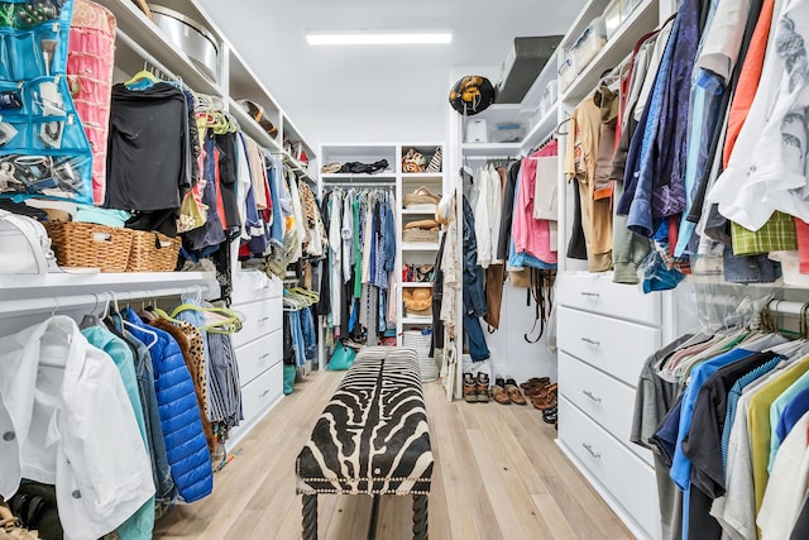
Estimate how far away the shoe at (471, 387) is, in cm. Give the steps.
Opposite edges: (469, 373), (470, 402)
Physical size parallel to the image plane ≈ 21.3 cm
Size in the image = sqrt((470 - 469)^2 + (402 - 373)^2) = 29 px
Focal length ≈ 380 px
Distance from the camera = focal length * physical size / size in the image = 380 * 21.3 / 29 = 279.1 cm
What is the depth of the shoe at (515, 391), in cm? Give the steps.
Opposite edges: (507, 378), (521, 405)
Physical size parallel to the image plane ≈ 21.9 cm
Size in the image = sqrt((521 - 507)^2 + (405 - 378)^2) = 30 px
Distance from the camera = focal length * physical size / size in the image = 380 * 21.9 / 30 = 277.4 cm
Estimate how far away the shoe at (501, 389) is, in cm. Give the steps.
Opposite edges: (497, 377), (505, 404)
Physical size parallel to the image plane ≈ 20.5 cm
Size in the image = sqrt((505 - 497)^2 + (404 - 377)^2) = 28 px
Distance from the camera = focal length * physical size / size in the image = 380 * 20.5 / 28 = 278.2 cm
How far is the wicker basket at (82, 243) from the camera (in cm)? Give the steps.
Opposite edges: (43, 224), (133, 236)
Physical size parallel to the image plane ≈ 27.6 cm
Size in the image = sqrt((133 - 43)^2 + (236 - 224)^2) = 91 px
Distance from the camera = focal length * physical size / size in the image = 380 * 27.6 / 91 = 115.3 cm
